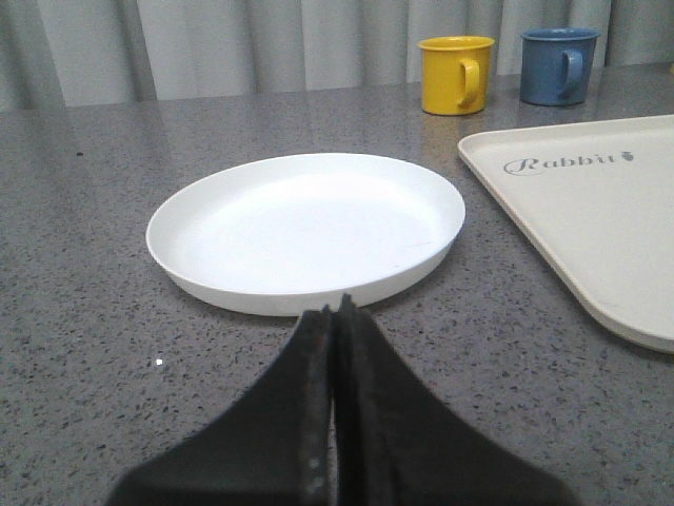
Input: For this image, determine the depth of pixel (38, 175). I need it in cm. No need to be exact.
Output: That's 46 cm.
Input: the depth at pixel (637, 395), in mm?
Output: Roughly 191 mm from the viewpoint.
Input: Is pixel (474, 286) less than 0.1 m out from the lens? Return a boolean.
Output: False
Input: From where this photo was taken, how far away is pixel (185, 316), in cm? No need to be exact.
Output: Close to 25 cm.
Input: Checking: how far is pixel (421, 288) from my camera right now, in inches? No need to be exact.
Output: Around 10 in.
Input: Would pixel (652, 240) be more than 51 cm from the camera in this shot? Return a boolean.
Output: False
